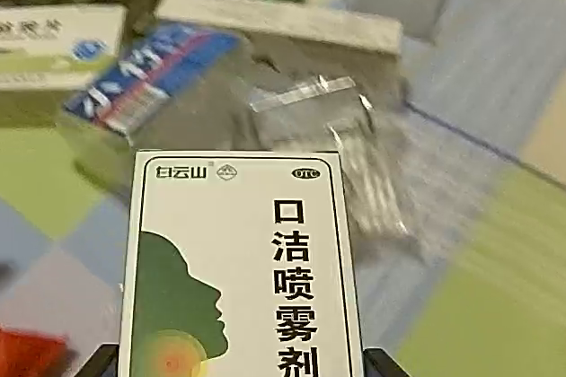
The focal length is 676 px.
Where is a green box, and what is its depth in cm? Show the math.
Pixel: (245, 345)
Endpoints: (119, 351), (362, 351)
Size in pixels = 362 - 119 = 243 px
Actual size ≈ 4.8 cm
Depth = focal length * actual size / size in pixels = 676 * 4.8 / 243 = 13.4 cm
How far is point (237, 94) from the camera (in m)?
0.31
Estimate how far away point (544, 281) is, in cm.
27.5
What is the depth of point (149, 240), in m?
0.15
